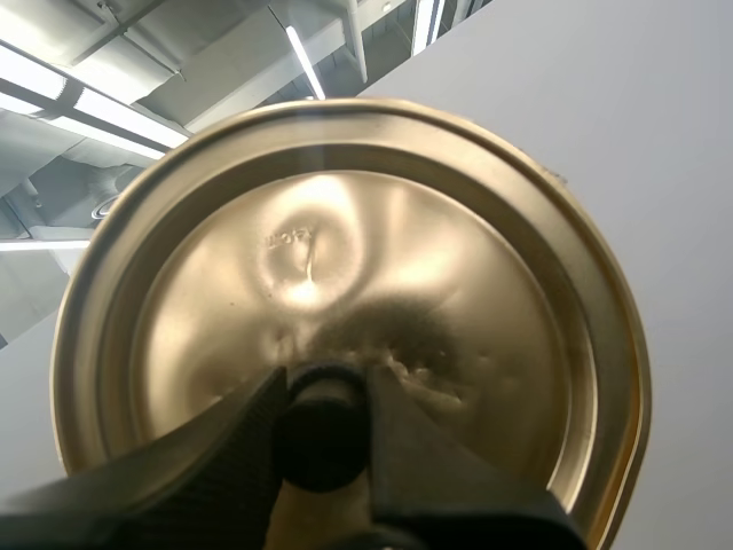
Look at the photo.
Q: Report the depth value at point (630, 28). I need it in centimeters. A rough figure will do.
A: Around 31 cm.
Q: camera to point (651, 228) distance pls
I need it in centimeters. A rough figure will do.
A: It's 31 cm away.
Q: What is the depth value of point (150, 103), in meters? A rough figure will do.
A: It's 1.99 m away.
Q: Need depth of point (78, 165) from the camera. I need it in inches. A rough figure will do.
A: Somewhere near 84 in.
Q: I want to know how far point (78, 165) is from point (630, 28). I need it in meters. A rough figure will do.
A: About 2.46 m, straight-line.
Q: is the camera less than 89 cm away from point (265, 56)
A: No.
